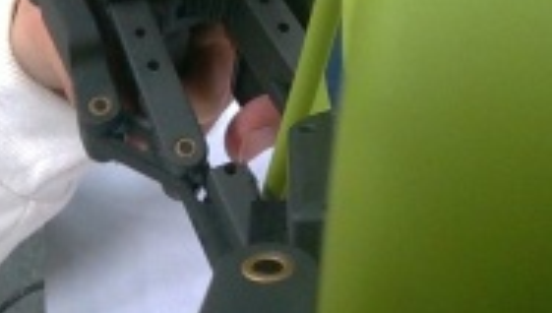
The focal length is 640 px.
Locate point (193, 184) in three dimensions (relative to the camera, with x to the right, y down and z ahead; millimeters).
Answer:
(-19, 6, 148)

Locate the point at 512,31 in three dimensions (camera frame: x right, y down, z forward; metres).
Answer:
(0.015, -0.008, 0.041)

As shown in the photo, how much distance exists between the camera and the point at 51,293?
0.343m

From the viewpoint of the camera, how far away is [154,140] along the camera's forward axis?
0.488ft

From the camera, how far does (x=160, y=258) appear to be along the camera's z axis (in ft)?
1.125

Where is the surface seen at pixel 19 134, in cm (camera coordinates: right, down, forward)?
(-10.0, -0.9, 25.0)

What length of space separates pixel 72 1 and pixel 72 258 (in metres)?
0.229

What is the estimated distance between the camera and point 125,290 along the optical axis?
33.3 centimetres

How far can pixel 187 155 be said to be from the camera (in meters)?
0.153

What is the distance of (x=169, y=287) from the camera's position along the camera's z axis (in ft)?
1.075

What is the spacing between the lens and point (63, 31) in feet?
0.514

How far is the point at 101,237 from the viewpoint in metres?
0.364

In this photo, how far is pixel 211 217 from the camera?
15.3 centimetres
